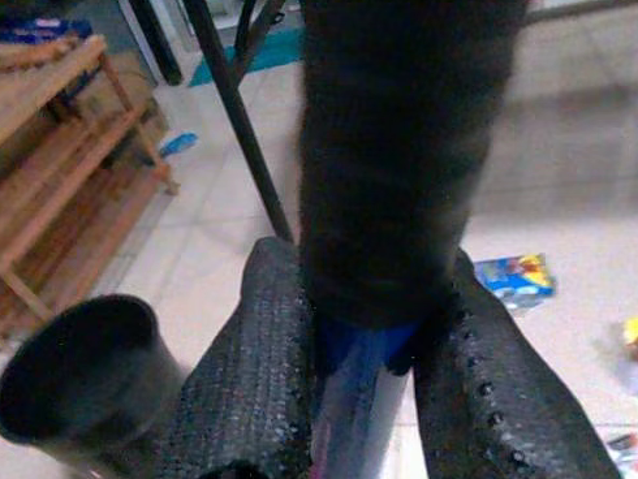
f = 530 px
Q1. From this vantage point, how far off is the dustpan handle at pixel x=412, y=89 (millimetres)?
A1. About 54 millimetres.

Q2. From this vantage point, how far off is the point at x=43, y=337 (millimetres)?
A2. About 852 millimetres.

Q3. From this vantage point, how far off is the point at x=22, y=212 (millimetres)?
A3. About 1135 millimetres.

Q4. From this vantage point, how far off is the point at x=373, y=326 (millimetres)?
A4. About 74 millimetres.

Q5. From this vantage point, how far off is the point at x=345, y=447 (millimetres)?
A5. About 100 millimetres.

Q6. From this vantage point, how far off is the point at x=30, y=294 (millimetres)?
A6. About 1020 millimetres.

